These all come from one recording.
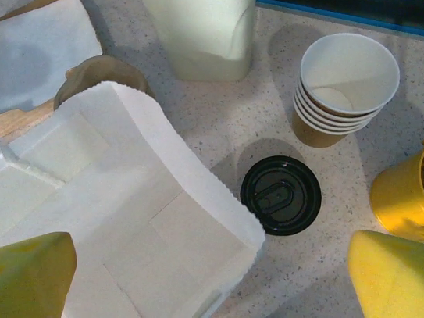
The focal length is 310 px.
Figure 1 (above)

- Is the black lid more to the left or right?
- right
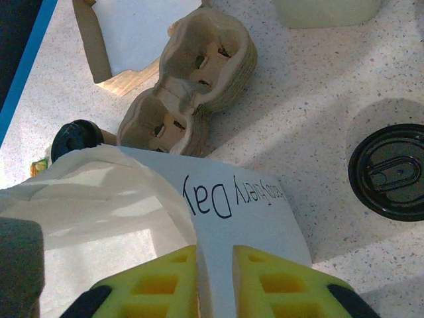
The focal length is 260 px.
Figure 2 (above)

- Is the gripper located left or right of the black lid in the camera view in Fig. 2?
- left
